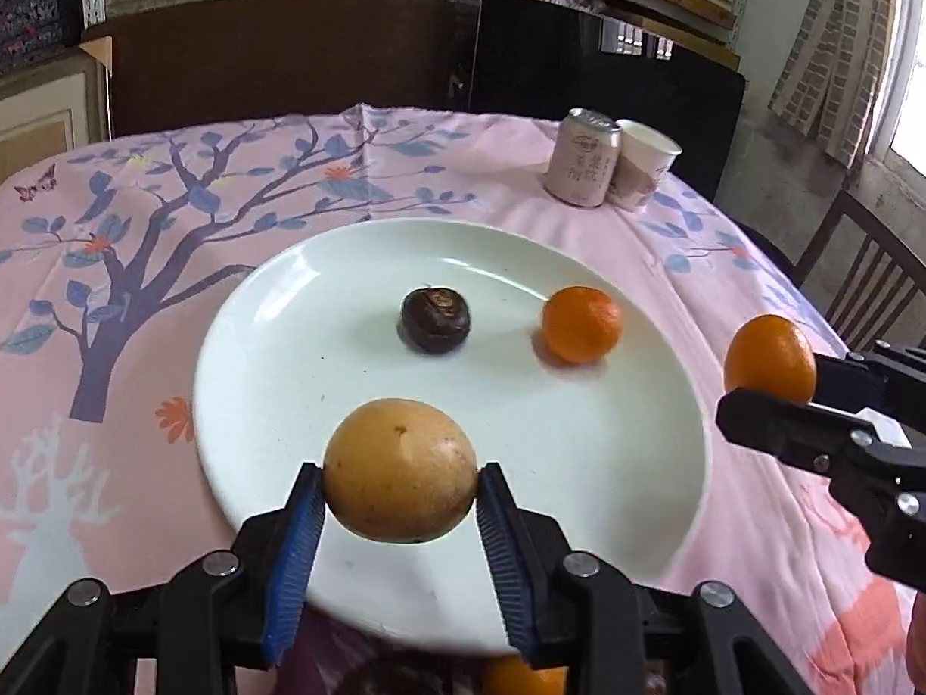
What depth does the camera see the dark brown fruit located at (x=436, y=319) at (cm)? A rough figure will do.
25 centimeters.

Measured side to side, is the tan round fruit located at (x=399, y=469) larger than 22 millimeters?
Yes.

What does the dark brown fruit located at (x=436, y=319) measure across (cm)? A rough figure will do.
4 centimeters.

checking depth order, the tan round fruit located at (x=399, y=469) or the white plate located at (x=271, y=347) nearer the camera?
The tan round fruit.

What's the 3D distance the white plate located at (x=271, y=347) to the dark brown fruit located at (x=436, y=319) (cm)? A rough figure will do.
9 centimeters.

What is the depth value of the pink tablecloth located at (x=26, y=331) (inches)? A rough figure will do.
9 inches.

